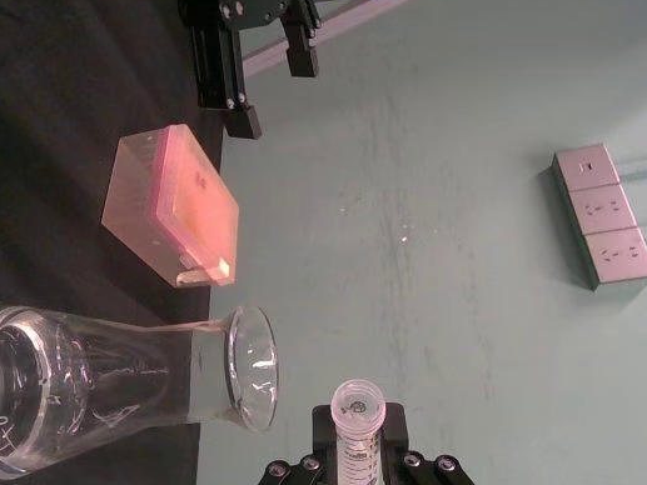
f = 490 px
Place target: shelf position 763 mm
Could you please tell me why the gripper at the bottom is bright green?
Actually, that gripper is black.

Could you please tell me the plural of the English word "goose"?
Geese

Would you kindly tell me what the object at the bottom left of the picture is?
It is a clear glass flask with a wide rim.

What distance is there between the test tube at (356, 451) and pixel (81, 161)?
281mm

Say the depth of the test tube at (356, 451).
144mm

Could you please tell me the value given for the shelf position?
763 mm

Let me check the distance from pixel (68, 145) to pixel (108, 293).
102mm

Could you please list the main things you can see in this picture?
Glass flask, plastic box, capped tube, power sockets, robot grippers

